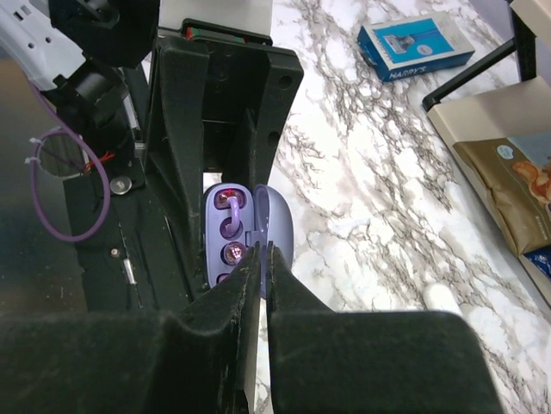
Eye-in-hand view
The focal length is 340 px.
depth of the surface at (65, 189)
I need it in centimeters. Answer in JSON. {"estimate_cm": 49}
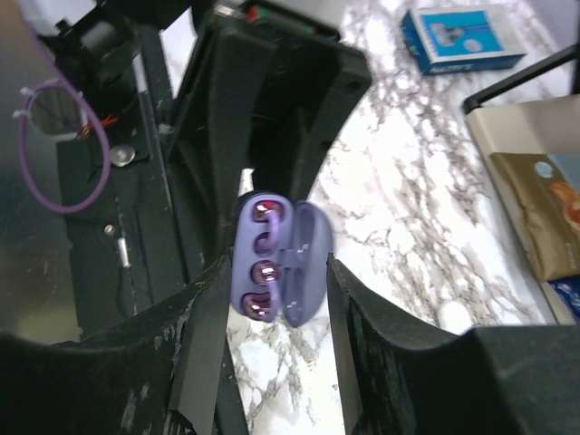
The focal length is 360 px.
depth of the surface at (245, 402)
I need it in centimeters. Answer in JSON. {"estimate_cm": 40}
